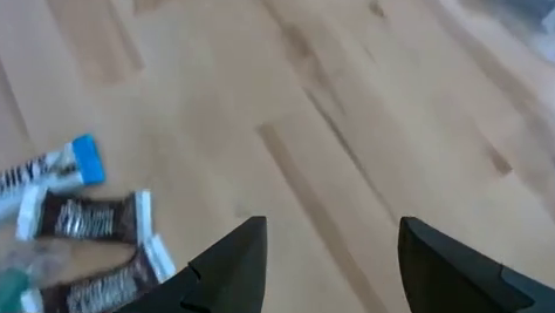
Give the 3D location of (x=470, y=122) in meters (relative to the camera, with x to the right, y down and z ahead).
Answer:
(0.131, -0.023, 0.250)

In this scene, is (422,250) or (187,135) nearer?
(422,250)

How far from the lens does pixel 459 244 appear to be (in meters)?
0.082

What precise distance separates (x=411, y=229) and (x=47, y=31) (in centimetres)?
30.6

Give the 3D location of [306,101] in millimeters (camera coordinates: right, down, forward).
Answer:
(20, -37, 262)

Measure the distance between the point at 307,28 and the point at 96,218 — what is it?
19.1 cm

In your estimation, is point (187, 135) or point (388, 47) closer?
point (187, 135)

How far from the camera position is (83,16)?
29.8cm

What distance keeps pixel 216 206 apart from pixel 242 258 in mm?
161

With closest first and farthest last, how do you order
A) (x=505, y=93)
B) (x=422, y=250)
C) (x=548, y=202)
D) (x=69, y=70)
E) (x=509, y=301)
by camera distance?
1. (x=509, y=301)
2. (x=422, y=250)
3. (x=548, y=202)
4. (x=505, y=93)
5. (x=69, y=70)

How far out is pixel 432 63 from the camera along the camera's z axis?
0.270 m

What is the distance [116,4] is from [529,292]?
0.323 metres

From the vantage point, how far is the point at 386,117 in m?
0.255

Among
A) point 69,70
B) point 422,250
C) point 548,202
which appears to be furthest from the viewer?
point 69,70

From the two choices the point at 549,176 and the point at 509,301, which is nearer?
the point at 509,301

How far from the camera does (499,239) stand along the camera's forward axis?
219 mm

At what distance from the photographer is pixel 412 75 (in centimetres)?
26.7

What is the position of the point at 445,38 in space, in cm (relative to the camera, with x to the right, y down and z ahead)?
(12.5, -8.8, 27.8)

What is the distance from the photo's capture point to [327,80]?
268mm

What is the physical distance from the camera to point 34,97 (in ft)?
0.894

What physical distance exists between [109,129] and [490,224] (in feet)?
0.823

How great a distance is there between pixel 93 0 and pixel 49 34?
0.134ft

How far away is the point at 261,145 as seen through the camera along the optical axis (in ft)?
0.823
